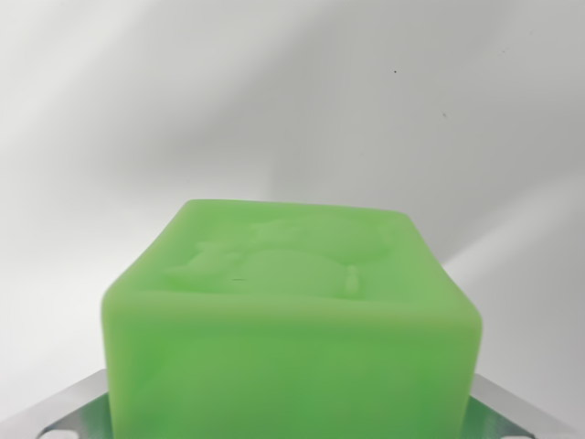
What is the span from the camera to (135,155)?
5.79 inches

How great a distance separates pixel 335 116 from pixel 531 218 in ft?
0.239

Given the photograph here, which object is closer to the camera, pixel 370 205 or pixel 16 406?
pixel 370 205

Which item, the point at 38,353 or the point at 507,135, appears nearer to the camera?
the point at 507,135

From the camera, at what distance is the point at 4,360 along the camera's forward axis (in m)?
0.170

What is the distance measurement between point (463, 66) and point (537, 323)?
0.304ft

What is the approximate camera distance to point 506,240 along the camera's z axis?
15.5 cm

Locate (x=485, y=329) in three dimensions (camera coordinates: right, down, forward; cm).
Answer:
(6.6, 3.8, 16.5)

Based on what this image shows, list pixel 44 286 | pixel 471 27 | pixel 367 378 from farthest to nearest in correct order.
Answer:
pixel 44 286 > pixel 471 27 > pixel 367 378

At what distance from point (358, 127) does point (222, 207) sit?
0.188 feet

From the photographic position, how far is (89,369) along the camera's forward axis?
0.559ft

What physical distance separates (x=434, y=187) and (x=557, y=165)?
0.126 ft

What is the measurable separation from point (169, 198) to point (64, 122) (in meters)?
0.039

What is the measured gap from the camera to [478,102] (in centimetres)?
14.2

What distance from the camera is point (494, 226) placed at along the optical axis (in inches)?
6.04

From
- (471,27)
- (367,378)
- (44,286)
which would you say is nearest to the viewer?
(367,378)

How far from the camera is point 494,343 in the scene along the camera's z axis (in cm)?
16.6

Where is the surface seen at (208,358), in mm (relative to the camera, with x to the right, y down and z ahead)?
(-15, 22, 75)

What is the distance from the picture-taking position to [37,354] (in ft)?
0.553

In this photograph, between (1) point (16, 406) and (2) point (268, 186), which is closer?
(2) point (268, 186)

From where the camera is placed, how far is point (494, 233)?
15.4cm

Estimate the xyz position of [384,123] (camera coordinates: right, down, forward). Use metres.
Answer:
(0.026, -0.030, 0.144)
